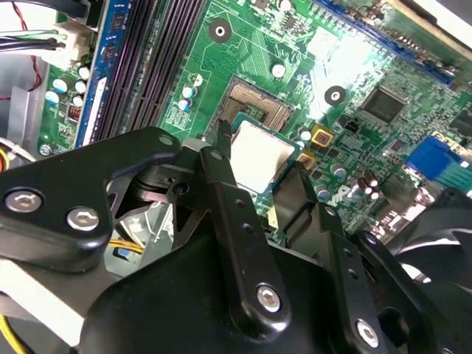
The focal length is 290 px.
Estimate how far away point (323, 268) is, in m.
0.09
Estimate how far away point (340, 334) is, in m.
0.07
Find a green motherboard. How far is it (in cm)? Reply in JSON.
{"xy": [333, 81], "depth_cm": 16.8}
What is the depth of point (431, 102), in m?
0.17
